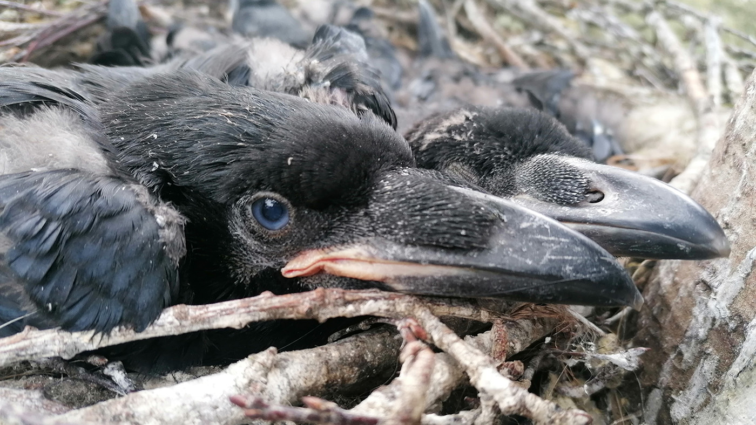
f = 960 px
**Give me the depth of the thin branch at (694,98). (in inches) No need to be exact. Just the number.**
15

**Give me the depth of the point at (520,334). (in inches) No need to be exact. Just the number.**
10

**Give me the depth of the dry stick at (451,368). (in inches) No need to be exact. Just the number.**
9

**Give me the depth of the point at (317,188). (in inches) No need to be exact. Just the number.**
9

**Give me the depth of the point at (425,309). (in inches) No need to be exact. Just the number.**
9

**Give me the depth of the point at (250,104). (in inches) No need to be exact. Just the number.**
9

